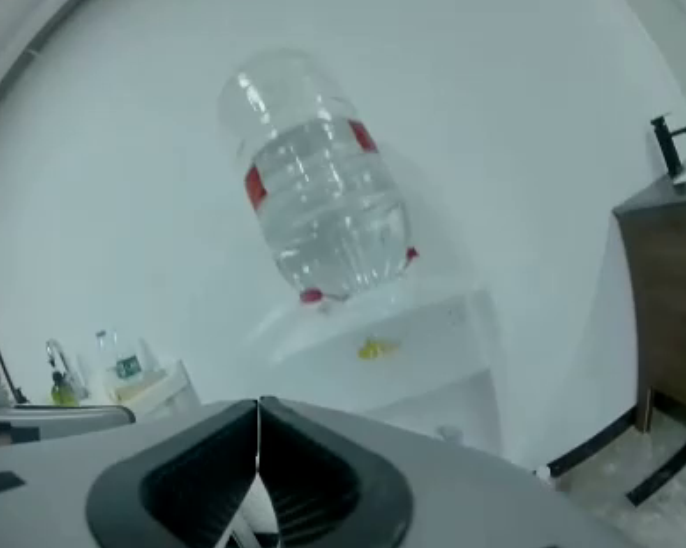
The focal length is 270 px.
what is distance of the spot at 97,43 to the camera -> 63.6 cm
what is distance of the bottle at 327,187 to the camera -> 36.5 cm
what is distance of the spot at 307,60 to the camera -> 39.0 cm
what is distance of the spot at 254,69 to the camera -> 36.4 cm
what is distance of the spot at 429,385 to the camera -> 33.9 cm
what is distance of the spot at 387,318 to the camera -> 33.7 cm
